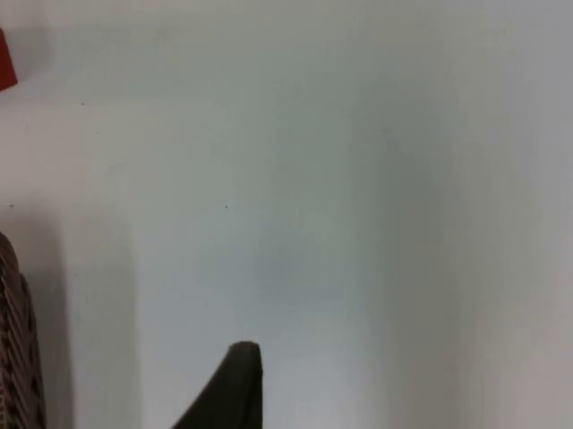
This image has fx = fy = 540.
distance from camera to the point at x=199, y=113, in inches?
roughly 15.5 inches
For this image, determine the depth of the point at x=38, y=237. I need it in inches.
roughly 15.5 inches
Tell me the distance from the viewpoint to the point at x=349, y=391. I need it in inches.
roughly 13.9 inches
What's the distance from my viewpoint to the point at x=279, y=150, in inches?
roughly 15.1 inches
